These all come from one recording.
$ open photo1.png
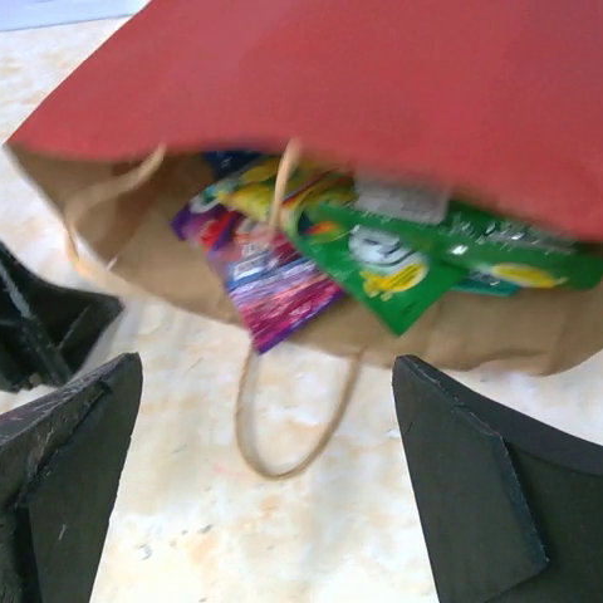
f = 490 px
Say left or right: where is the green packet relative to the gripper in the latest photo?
Right.
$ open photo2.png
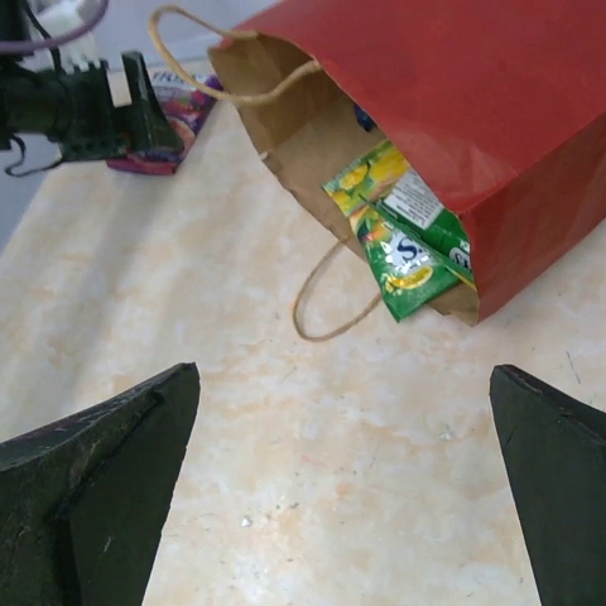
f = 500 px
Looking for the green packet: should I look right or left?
Right.
